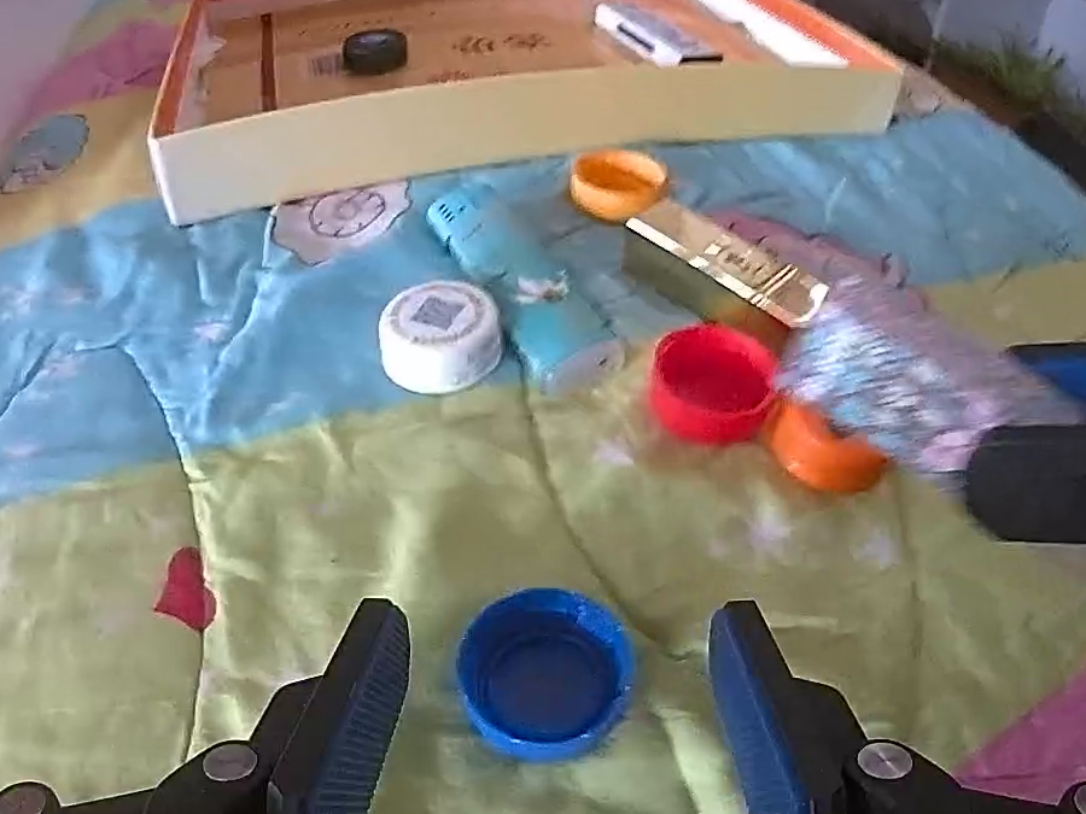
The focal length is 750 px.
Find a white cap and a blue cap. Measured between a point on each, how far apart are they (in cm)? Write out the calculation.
White cap: at (441, 340), depth ≈ 17.3 cm
Blue cap: at (541, 661), depth ≈ 13.3 cm
Gap in the image plane ≈ 6.8 cm
Depth gap = 17.3 − 13.3 = 4.0 cm
Total distance = √(gap in the image plane² + depth gap²) = √(6.8² + 4.0²) = 7.9 cm
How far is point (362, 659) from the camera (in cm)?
10.0
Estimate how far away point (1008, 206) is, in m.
0.269
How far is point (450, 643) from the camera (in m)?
0.136
